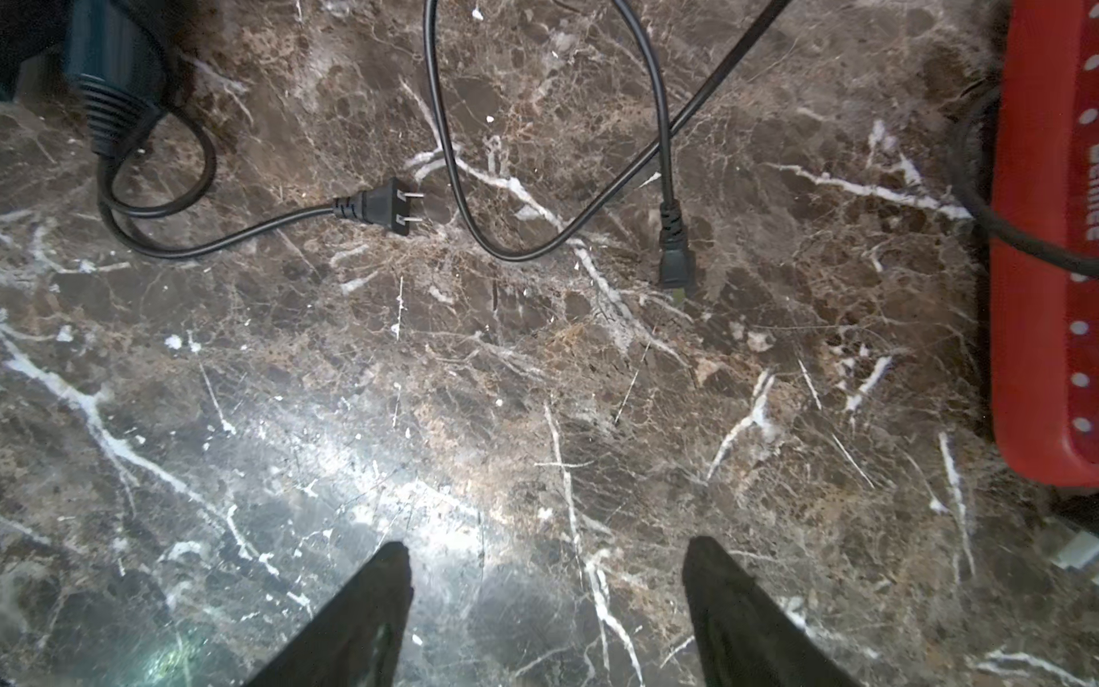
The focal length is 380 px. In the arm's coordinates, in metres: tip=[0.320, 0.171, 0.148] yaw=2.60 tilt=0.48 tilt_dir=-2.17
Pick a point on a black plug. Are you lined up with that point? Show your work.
Black plug: at (677, 259)
Where the gripper would land: (542, 436)
Error right in the image: about 0.077 m
Error up in the image: about 0.098 m
Image right, in the arm's axes = (cos(yaw), sin(yaw)) = (cos(2.60), sin(2.60)) = (-0.857, 0.516)
Image up, in the arm's axes = (-sin(yaw), cos(yaw)) = (-0.516, -0.857)
Move = error right * image right + error up * image up = 0.077 * (-0.857, 0.516) + 0.098 * (-0.516, -0.857) = (-0.117, -0.044) m
Target = tip + move = (0.320, 0.171) + (-0.117, -0.044) = (0.203, 0.127) m
Length of the move = sqrt((-0.117)^2 + (-0.044)^2) = 0.125 m
Lined up (within 0.02 m)? 0.125 >= 0.02, so no
